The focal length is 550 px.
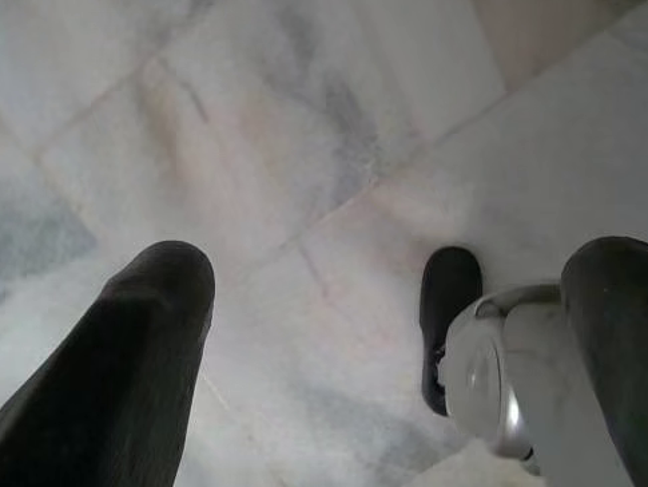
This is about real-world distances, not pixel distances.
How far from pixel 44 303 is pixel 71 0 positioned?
1.154 feet

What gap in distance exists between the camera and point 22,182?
65.5 cm

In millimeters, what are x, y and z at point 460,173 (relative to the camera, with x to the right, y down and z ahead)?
(151, -77, 595)

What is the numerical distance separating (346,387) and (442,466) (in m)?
0.143

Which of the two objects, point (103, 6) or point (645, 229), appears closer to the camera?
point (645, 229)

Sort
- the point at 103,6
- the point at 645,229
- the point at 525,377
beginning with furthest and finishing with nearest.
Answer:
the point at 103,6 → the point at 645,229 → the point at 525,377

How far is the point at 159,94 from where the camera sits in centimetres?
62.8

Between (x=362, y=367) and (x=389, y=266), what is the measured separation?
119 mm

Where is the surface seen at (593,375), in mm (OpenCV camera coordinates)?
(46, 22, 90)

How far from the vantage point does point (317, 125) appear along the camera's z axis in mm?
610

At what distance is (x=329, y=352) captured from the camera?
24.68 inches

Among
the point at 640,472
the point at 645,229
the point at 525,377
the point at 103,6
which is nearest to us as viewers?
the point at 640,472

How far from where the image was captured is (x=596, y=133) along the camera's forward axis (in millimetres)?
574

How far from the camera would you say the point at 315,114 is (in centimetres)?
61.0

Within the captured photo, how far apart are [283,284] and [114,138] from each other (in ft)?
0.845

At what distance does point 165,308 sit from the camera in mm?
81

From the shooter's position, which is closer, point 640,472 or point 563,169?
point 640,472

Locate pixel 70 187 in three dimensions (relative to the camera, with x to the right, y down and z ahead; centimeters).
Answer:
(-29.5, -6.5, 64.9)

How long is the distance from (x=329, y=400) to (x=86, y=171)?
1.269 ft

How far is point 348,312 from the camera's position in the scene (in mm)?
621

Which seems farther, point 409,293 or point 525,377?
point 409,293

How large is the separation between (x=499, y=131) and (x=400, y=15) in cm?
16.8

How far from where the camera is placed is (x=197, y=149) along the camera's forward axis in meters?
0.628
